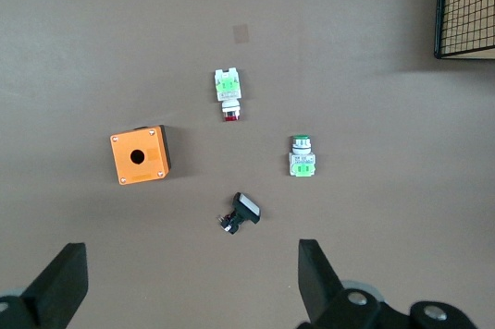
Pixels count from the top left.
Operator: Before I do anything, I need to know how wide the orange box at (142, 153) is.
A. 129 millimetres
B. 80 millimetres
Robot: B
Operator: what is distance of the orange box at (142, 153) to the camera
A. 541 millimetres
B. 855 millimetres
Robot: A
